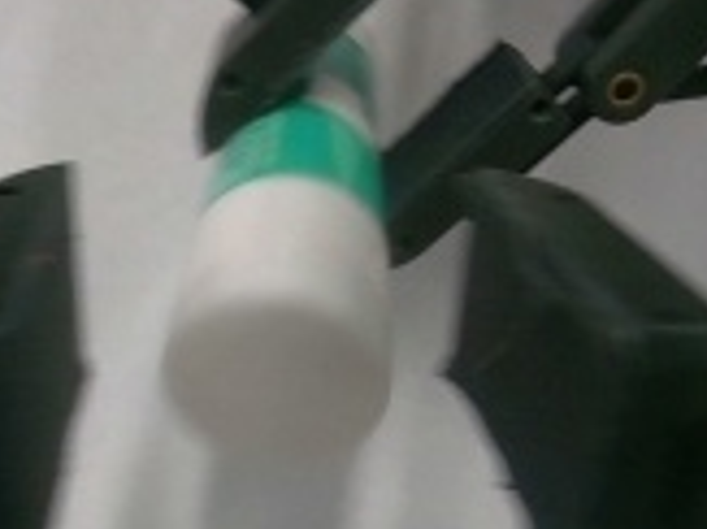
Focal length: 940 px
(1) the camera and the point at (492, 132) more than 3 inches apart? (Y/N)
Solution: Y.
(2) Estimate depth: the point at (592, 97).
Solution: Around 5.9 inches.
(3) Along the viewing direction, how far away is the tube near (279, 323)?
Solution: Around 3.9 inches.
